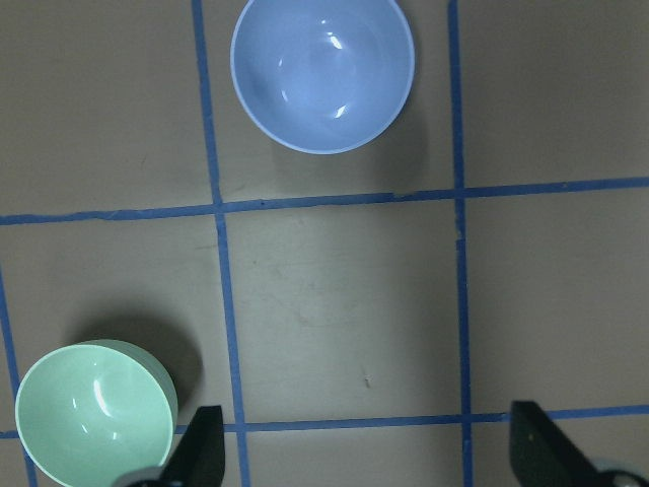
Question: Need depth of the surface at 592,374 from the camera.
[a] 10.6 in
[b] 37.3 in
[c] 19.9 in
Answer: [c]

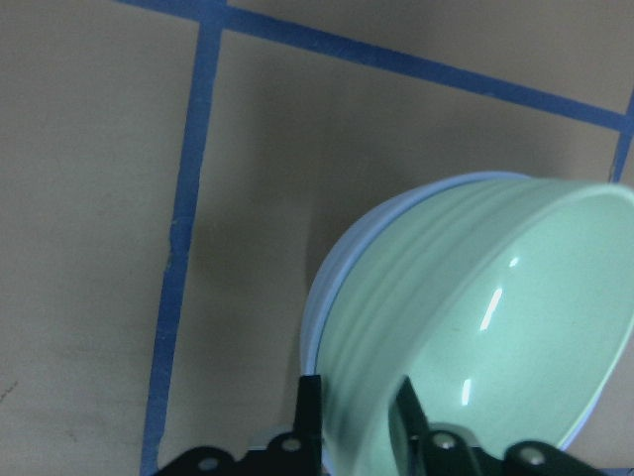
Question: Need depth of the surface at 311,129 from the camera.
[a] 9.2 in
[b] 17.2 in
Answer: [a]

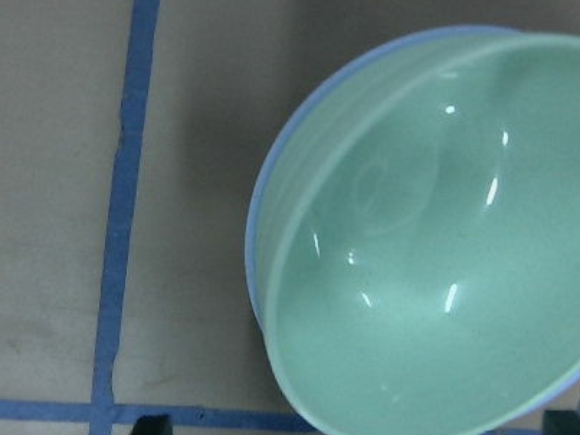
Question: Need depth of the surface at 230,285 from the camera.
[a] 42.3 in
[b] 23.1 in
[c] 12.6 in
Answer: [c]

